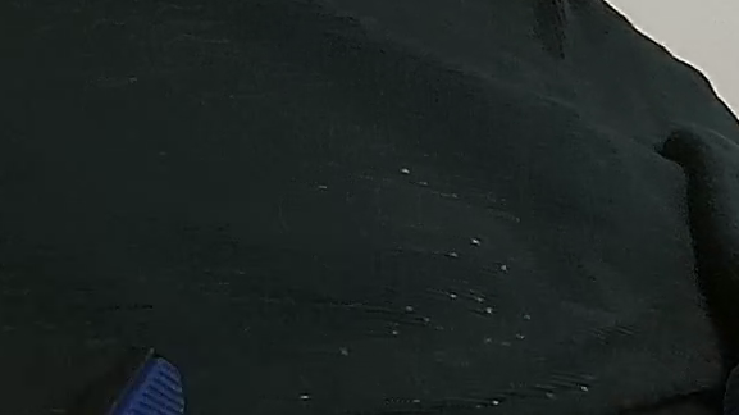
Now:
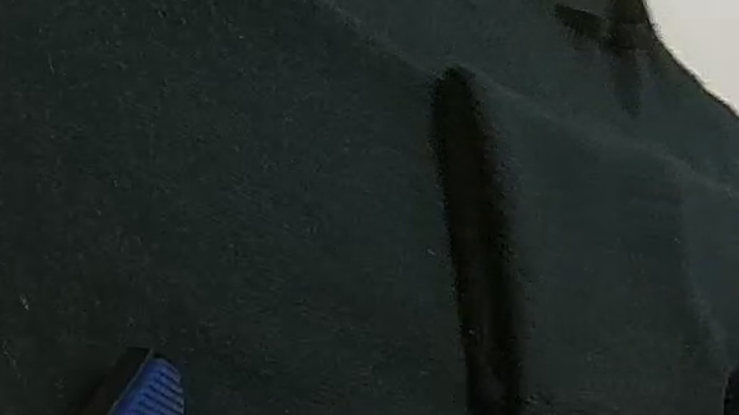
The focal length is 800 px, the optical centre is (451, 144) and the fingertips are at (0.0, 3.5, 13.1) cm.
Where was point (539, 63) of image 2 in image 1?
[454, 5]
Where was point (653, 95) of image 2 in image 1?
[579, 35]
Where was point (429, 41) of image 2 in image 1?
out of view
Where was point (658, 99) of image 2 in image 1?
[584, 39]
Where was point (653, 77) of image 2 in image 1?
[578, 17]
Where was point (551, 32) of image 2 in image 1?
out of view
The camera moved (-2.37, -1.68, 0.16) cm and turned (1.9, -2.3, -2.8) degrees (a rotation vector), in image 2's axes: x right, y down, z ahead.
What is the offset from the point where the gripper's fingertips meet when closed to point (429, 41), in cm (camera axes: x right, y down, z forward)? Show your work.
In image 1: out of view, so can't triangulate
Depth: about 25.6 cm
Right of the camera = (x - centre x) * depth / focal length = (429 - 451) * 25.6 / 800 = -0.7 cm
Down from the camera = (y - centre y) * depth / focal length = (41 - 144) * 25.6 / 800 = -3.3 cm
Offset = (right, down, depth) - fingertips = (-0.7, -3.3, 25.6) - (0.0, 3.5, 13.1) = (-0.7, -6.8, 12.5) cm
Between the fingers? no
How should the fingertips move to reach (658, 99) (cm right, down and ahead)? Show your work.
In image 1: (584, 39)
Lens distortion: too large to triangulate
Depth: about 35.7 cm
Right of the camera: about 9.5 cm
Down from the camera: about -2.0 cm
Offset = (right, down, depth) - fingertips = (9.5, -2.0, 35.7) - (0.0, 3.5, 13.1) = (9.5, -5.5, 22.6) cm
Between the fingers? no
